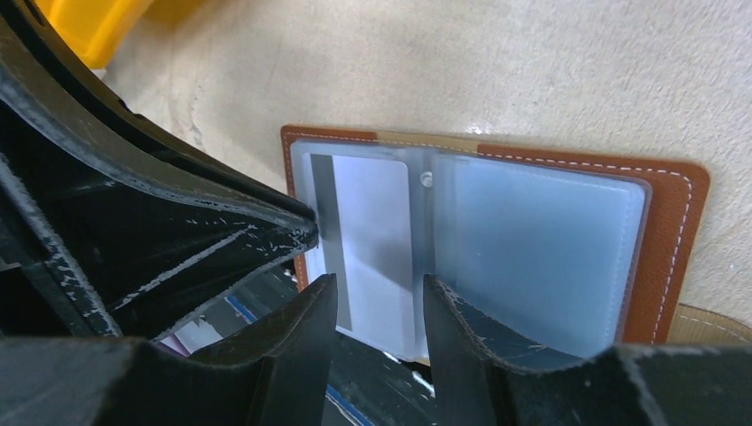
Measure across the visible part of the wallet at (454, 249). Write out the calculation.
Real size ≈ 13.1 cm
Edge pixels: (319, 239), (685, 268)
Size in the image = √((685 − 319)² + (268 − 239)²) = 367 px
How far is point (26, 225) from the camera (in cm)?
8.7
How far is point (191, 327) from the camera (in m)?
0.331
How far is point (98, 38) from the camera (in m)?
0.190
